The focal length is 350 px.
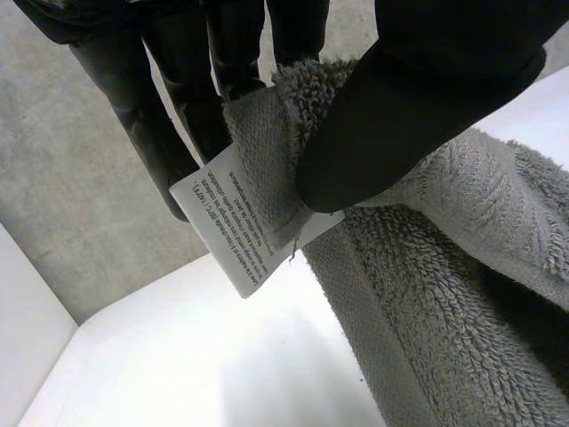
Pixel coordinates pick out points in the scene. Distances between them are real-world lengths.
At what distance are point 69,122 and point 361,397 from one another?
60.5 cm

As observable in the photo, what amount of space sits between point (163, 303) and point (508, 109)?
730 mm

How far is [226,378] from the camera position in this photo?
0.301 m

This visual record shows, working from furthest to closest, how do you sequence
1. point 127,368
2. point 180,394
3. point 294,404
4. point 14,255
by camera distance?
point 14,255 → point 127,368 → point 180,394 → point 294,404

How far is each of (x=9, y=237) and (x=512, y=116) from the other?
904mm

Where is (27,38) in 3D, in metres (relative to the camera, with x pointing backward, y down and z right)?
(-0.539, -0.277, -0.402)

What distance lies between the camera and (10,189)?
575mm

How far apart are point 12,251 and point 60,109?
24.5 centimetres

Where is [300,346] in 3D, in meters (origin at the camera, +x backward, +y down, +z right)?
(-0.298, 0.111, 0.013)

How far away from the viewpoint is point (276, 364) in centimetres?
29.0

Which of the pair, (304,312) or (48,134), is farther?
(48,134)

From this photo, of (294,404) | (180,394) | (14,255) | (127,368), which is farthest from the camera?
(14,255)

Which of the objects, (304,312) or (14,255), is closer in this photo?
(304,312)

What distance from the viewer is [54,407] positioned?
1.282 ft

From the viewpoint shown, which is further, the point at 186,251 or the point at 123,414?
the point at 186,251

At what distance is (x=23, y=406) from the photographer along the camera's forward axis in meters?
0.422

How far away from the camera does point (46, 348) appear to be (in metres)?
0.519

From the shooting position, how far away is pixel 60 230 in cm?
60.6

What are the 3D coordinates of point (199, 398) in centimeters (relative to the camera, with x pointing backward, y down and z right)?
(-29.3, 15.4, -7.2)

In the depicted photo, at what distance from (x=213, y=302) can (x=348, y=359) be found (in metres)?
0.236

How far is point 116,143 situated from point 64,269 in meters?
0.244

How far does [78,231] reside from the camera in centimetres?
61.3

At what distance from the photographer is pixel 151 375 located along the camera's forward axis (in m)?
0.357
